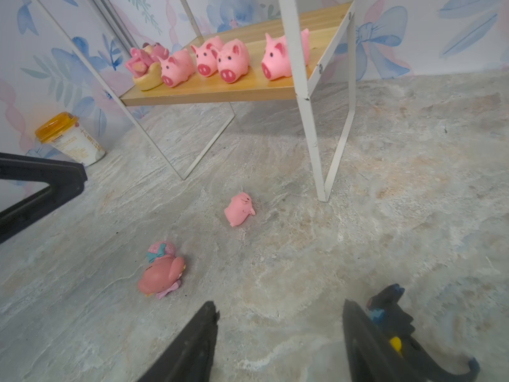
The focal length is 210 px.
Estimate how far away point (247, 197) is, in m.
0.314
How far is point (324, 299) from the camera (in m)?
0.226
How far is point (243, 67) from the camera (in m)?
0.221
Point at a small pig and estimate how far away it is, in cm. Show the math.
Location: (239, 210)
Edge pixels: (226, 217), (251, 201)
Span in the image = sqrt((251 - 226)^2 + (217 - 201)^2) = 30 px
True span ≈ 4.1 cm
Depth = focal length * true span / span in the image = 210 * 4.1 / 30 = 28.7 cm
